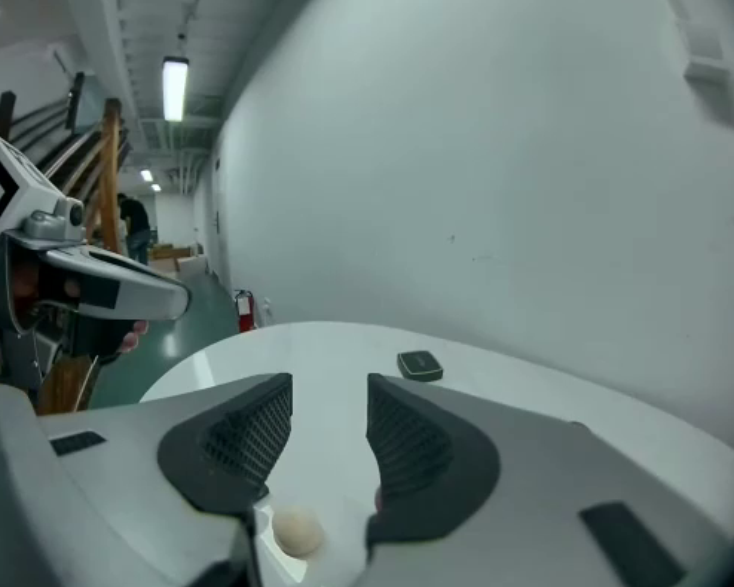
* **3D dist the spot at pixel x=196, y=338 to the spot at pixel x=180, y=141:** 3.3 m
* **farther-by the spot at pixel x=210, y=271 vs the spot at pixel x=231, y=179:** 1.9 m
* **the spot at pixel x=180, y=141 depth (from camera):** 2.4 m
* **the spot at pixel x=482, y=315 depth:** 0.5 m
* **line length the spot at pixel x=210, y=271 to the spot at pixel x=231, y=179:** 2.6 m
